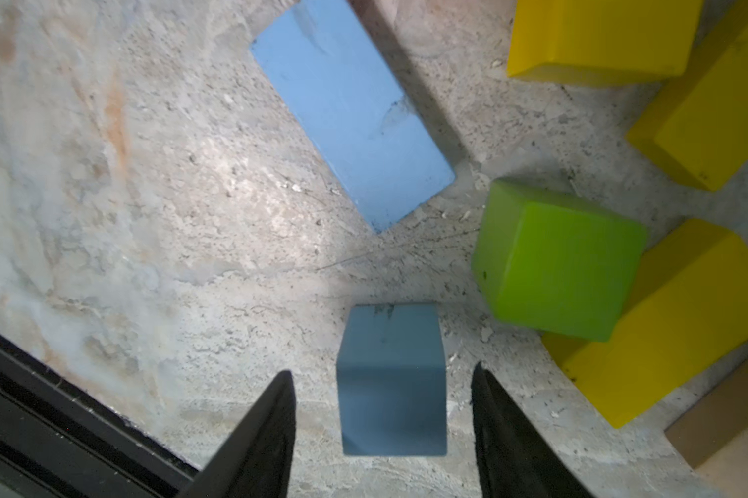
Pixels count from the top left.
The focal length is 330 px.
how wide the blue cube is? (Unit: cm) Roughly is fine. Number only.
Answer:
3
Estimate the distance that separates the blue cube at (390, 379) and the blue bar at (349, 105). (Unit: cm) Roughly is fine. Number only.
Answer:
7
